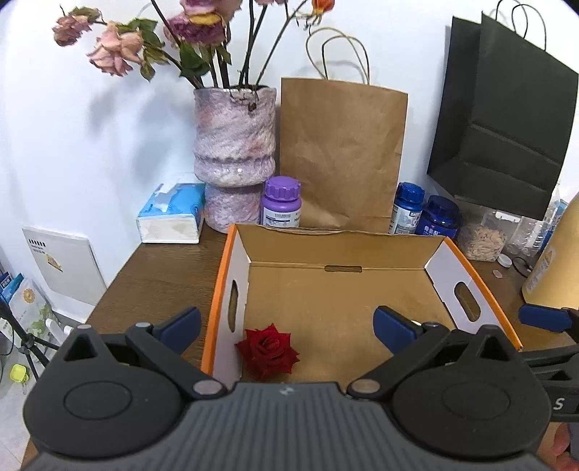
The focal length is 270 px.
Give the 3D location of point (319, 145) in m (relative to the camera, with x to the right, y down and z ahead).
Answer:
(0.049, -0.149, 0.402)

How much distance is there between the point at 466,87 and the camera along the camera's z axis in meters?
0.302

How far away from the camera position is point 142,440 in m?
0.036

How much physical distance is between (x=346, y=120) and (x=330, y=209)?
15.3 cm

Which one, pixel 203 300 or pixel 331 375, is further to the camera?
pixel 203 300

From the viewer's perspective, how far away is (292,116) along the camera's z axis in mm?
393

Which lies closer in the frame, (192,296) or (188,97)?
(192,296)

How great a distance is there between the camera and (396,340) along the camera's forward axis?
0.111 m

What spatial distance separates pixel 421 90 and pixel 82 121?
0.722 metres

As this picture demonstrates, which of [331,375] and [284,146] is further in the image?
[284,146]

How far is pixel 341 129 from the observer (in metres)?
0.380

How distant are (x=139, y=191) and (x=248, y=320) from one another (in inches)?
17.00

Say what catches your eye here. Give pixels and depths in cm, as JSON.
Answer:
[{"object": "blue tissue pack", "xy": [170, 214], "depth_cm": 38.7}, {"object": "brown wooden table", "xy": [156, 275], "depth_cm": 35.3}, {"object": "black paper bag", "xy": [503, 120], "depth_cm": 29.4}, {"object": "purple-lidded bottle", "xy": [281, 203], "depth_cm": 40.0}, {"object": "brown paper bag", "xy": [342, 152], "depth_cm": 39.7}]

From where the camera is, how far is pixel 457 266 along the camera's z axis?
338mm

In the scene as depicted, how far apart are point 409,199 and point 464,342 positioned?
1.349ft

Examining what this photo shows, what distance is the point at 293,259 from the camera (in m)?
0.388

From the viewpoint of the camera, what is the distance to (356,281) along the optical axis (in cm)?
37.9

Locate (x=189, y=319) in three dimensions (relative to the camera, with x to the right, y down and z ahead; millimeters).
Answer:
(-48, 37, 121)
